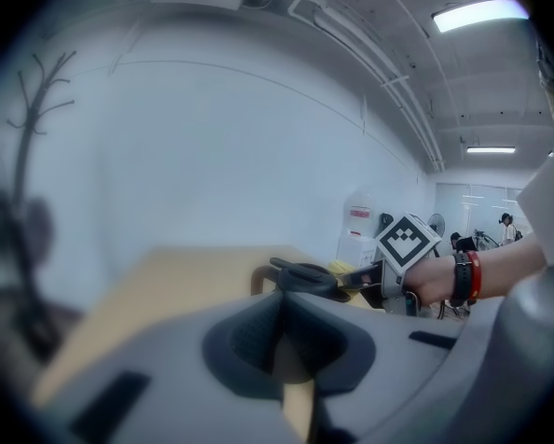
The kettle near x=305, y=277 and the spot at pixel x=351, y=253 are 4.4 ft apart.
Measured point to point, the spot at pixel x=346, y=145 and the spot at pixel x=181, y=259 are 6.0 ft apart.
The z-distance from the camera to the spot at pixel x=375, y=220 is 5.8 ft.
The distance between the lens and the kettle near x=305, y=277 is 0.7 ft.
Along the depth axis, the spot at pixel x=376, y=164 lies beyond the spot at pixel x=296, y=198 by 1.5 ft.
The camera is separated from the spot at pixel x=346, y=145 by 4.6 ft.
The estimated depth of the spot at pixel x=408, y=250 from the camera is 0.5 ft.
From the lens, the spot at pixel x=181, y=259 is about 2.2 ft away.
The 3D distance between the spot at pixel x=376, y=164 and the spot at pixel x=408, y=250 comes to 7.0 ft.
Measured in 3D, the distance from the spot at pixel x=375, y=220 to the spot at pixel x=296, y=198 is 4.5 ft.
